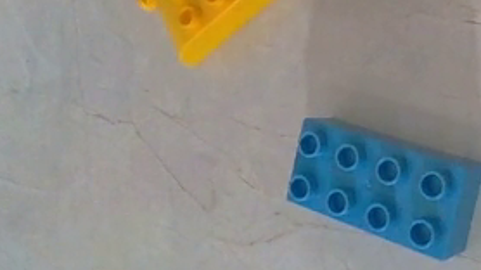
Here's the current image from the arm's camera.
Find the blue lego and give the pixel. -> (384, 186)
